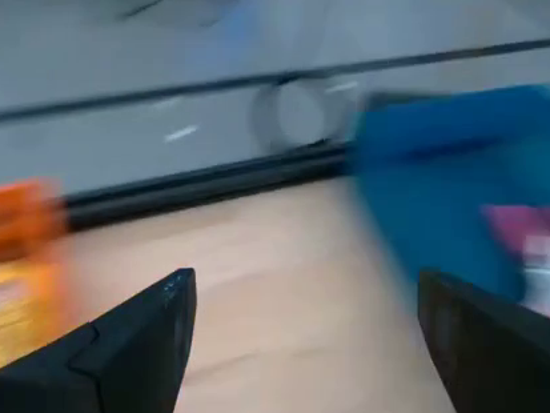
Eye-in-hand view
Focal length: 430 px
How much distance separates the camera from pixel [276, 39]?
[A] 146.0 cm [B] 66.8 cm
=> [A]
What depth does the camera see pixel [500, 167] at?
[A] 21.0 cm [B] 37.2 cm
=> [B]
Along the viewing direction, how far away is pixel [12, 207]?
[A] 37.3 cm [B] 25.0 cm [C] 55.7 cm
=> [B]
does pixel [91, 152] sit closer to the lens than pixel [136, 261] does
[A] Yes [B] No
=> [B]
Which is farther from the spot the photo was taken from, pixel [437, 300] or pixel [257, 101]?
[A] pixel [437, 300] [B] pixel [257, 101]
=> [B]
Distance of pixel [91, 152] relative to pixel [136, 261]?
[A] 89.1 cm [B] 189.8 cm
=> [A]
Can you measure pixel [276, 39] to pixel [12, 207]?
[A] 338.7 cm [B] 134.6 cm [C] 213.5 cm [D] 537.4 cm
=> [B]
